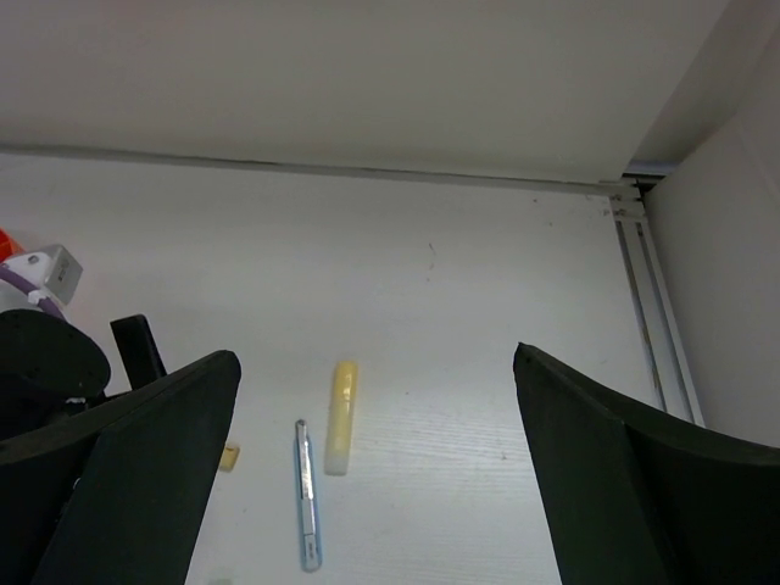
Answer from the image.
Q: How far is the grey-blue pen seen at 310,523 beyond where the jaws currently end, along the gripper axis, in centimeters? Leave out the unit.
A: 4.7
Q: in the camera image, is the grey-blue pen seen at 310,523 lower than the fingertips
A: yes
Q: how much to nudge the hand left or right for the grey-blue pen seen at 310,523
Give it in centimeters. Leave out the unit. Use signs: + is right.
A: -7.4
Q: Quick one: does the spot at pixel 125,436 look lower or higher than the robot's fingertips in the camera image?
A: lower
